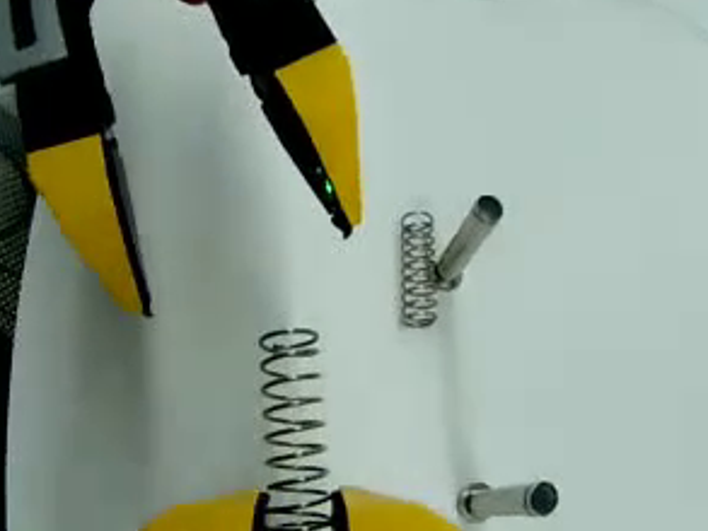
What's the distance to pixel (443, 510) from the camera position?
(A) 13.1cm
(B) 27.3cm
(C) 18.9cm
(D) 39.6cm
(C)

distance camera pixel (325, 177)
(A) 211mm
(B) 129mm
(B)

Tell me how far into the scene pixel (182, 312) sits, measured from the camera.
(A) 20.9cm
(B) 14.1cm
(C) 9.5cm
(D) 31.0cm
(A)

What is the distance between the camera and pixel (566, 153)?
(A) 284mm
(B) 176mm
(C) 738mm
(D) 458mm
(A)

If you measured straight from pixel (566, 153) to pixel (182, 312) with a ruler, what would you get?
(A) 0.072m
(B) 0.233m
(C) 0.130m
(B)

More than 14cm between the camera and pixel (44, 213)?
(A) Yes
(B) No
(A)

